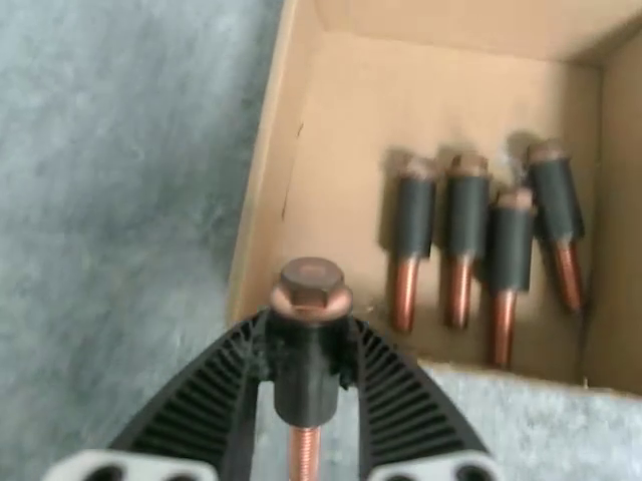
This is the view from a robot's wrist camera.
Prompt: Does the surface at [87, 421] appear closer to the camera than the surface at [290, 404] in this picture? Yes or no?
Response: No

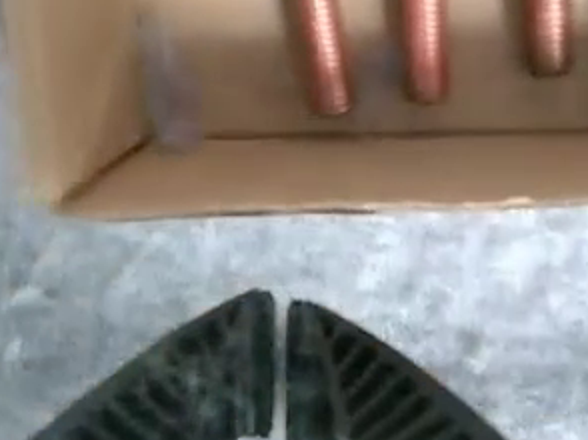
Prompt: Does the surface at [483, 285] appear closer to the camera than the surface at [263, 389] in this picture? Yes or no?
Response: No

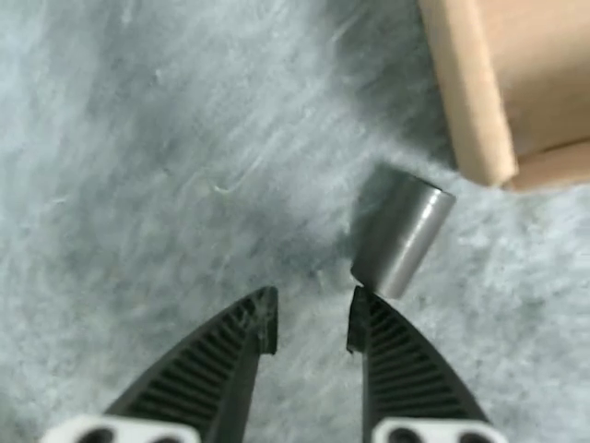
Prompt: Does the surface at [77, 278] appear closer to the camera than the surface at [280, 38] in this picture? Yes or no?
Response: No

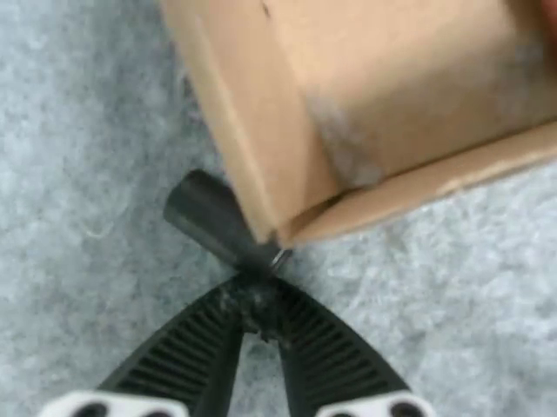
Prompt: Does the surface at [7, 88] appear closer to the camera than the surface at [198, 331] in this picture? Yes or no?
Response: No

